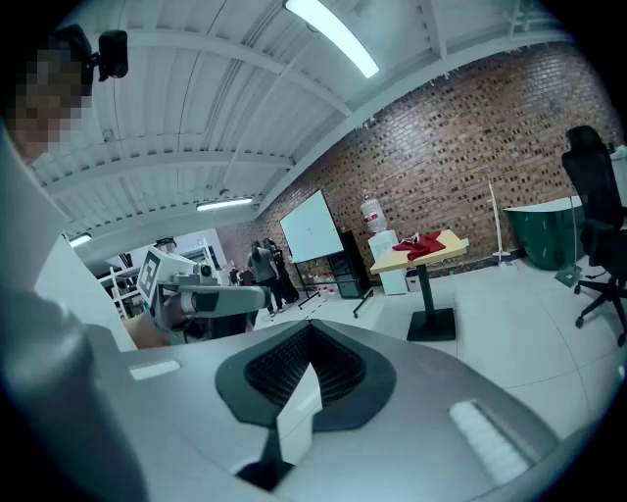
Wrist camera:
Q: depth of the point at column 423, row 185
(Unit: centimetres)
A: 154.4 cm.
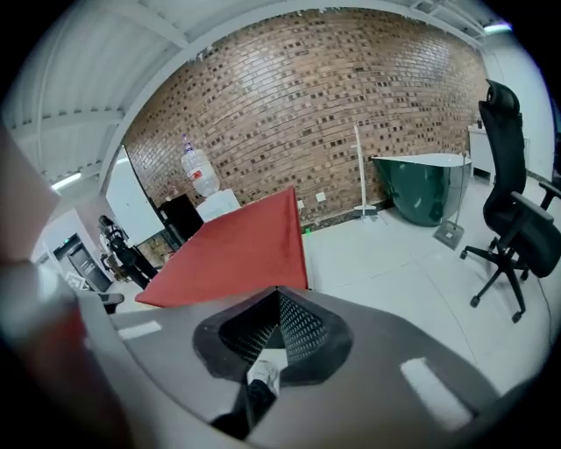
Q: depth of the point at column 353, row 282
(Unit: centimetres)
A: 84.3 cm.
